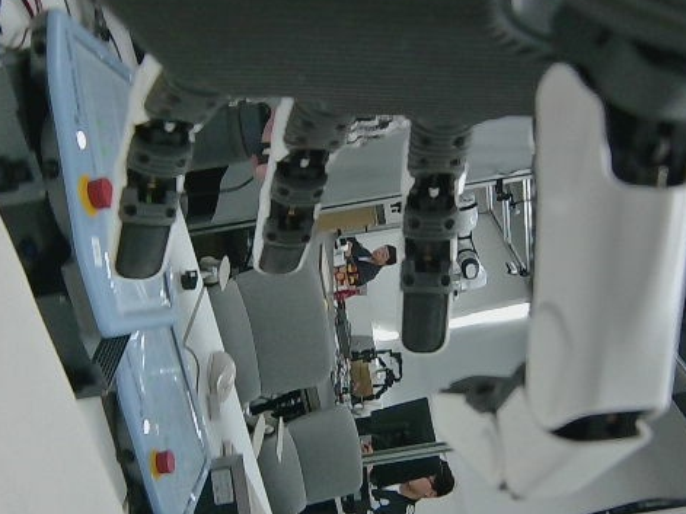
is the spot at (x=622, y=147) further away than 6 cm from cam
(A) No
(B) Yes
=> (B)
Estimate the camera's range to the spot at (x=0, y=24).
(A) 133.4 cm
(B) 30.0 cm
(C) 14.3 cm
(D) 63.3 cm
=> (D)
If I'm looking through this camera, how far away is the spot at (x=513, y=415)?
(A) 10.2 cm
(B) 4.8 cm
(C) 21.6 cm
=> (A)
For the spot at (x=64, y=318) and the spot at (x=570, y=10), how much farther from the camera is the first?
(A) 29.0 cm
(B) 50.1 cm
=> (B)
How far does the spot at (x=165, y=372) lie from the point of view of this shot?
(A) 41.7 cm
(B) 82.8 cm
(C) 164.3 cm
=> (B)
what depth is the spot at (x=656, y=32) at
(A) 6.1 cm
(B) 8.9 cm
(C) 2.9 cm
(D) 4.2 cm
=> (A)
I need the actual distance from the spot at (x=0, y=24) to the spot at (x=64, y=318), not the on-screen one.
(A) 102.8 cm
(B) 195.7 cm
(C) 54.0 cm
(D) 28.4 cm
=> (D)
